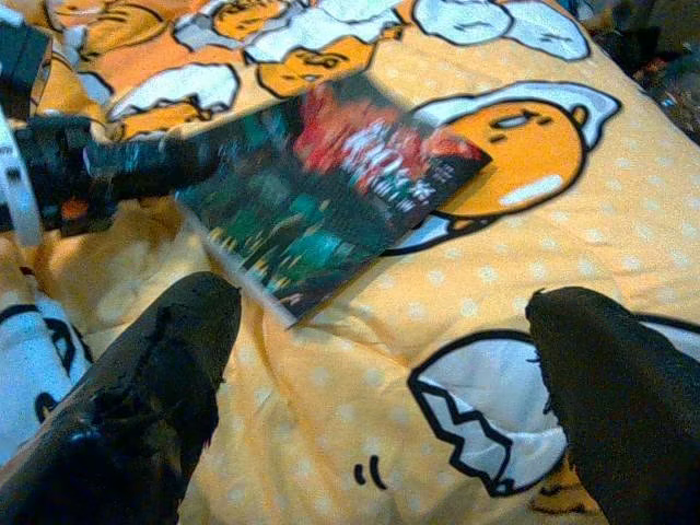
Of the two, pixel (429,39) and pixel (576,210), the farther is pixel (429,39).
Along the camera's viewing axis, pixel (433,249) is 0.288m out.
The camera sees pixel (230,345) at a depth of 0.097m.
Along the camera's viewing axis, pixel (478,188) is 0.316m out.
